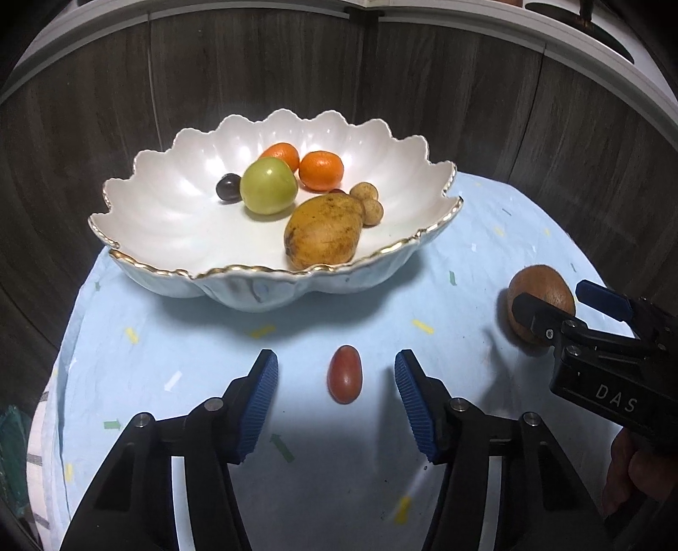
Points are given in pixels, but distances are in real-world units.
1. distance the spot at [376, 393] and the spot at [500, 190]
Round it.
36 cm
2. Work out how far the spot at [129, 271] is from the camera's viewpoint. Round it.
9 cm
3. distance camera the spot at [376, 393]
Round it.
13 cm
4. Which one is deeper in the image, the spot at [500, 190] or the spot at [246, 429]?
the spot at [500, 190]
